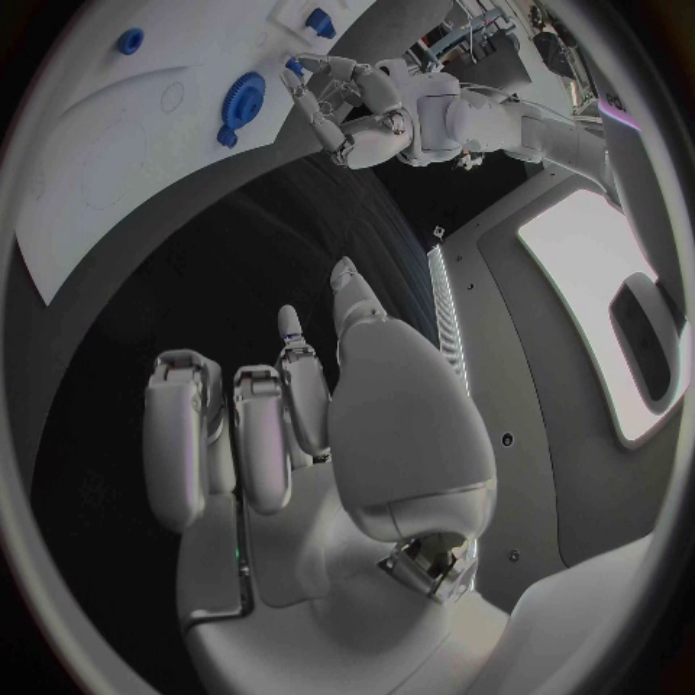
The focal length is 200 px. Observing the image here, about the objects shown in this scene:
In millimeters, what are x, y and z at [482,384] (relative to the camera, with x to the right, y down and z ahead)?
(1216, 264, 1411)

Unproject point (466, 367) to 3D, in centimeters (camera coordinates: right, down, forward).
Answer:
(117.6, 15.7, 160.8)

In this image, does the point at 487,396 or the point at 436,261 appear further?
the point at 436,261

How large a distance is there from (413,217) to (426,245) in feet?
1.466

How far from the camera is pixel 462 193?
2041mm

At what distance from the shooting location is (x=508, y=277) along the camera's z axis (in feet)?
4.963

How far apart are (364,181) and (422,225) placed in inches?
48.44

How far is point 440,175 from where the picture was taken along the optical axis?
196.7 cm

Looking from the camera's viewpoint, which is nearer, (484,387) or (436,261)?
(484,387)

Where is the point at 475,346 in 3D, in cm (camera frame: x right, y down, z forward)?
(127.5, 0.5, 160.2)

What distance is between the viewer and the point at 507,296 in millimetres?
1474

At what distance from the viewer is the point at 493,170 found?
169.3 centimetres

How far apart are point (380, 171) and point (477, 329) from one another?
1899 millimetres

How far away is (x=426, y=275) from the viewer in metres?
2.346

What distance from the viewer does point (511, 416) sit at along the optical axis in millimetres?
1115

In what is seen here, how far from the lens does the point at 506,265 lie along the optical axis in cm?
157.7

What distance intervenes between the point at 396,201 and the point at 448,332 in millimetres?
1543

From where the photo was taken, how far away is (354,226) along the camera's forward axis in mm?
1327

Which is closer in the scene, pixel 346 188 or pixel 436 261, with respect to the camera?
pixel 346 188

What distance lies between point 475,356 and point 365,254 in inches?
49.38

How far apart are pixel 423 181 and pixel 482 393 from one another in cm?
215.8
